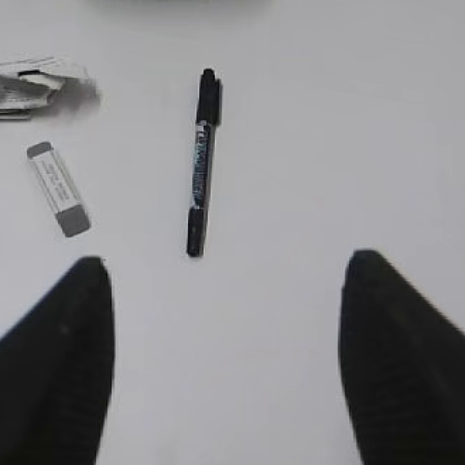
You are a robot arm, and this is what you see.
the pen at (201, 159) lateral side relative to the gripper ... left
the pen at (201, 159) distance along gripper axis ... 28 centimetres
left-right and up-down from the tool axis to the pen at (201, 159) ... 1 centimetre to the left, then 10 centimetres down
